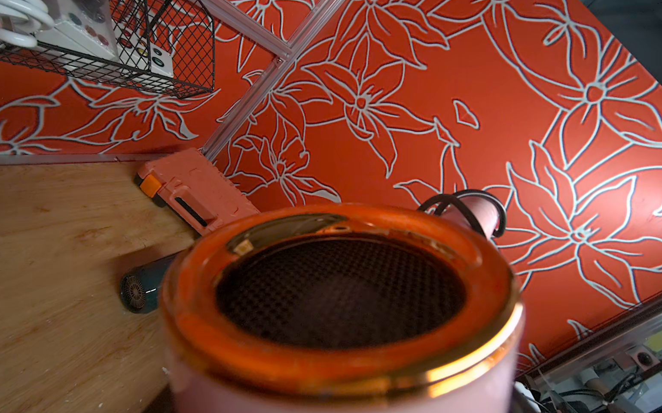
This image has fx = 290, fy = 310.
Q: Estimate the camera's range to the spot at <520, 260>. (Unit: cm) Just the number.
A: 70.4
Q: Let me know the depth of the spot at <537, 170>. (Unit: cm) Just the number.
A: 65.9
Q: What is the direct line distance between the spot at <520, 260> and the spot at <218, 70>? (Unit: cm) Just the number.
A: 85.4
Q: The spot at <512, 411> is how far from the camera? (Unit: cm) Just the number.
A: 7.4
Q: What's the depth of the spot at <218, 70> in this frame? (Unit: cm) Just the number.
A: 68.8
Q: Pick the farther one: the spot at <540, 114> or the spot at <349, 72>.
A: spot at <349, 72>
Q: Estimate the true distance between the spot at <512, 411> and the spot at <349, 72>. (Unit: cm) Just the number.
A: 79.2
